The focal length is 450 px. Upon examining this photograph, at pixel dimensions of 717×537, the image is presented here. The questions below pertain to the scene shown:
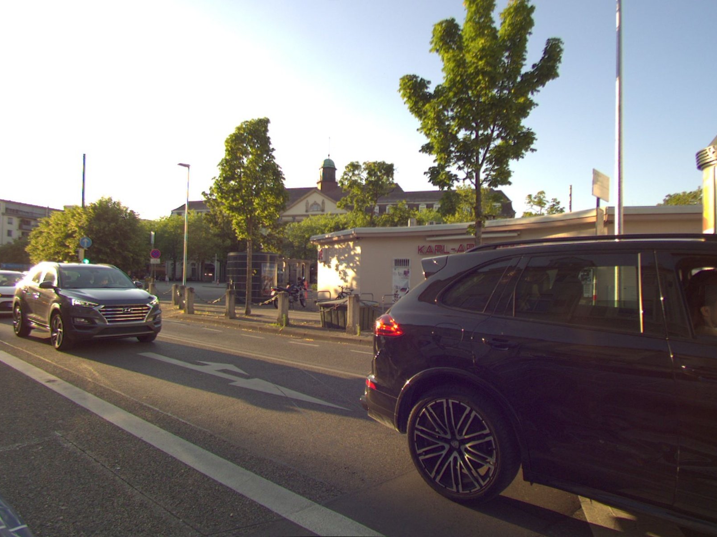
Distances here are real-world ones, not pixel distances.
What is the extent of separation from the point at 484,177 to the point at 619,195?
3675mm

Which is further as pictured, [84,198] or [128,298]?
[84,198]

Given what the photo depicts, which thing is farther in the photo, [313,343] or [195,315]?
[195,315]

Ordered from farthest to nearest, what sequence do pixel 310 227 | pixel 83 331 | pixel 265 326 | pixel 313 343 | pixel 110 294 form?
pixel 310 227, pixel 265 326, pixel 313 343, pixel 110 294, pixel 83 331

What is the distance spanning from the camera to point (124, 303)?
8380 millimetres

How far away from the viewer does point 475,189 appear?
10.9m

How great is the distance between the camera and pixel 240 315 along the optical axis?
59.8ft

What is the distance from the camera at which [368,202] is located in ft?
106

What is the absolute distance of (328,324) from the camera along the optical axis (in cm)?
1328

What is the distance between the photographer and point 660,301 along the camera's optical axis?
2.61m

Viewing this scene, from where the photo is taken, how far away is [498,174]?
10.9 meters

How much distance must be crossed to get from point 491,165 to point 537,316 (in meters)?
9.80

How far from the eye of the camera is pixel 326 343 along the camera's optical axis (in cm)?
1161

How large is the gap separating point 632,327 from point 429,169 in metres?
8.99

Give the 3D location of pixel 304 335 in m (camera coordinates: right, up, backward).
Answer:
(-1.50, -1.80, -12.30)

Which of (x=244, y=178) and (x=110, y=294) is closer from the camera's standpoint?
(x=110, y=294)

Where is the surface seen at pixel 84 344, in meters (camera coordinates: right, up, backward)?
(-5.57, -1.50, -8.82)

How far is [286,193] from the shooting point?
56.1 ft

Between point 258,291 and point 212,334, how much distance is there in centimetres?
1026

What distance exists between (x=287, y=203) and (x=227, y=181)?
2.63 meters

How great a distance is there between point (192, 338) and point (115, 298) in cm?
302

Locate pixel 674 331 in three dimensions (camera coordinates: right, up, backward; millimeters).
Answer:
(1621, -316, -2389)

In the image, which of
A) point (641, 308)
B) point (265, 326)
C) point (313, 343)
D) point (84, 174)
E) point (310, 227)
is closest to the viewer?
point (641, 308)
